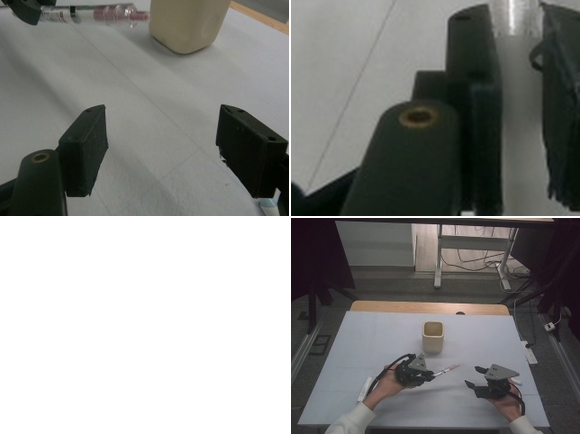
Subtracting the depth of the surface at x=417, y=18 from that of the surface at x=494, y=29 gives -9.0 centimetres.
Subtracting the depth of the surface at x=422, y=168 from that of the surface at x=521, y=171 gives 3.5 centimetres.
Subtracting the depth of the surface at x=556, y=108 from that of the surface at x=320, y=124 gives 9.2 centimetres.
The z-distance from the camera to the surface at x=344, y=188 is 8.0 centimetres.
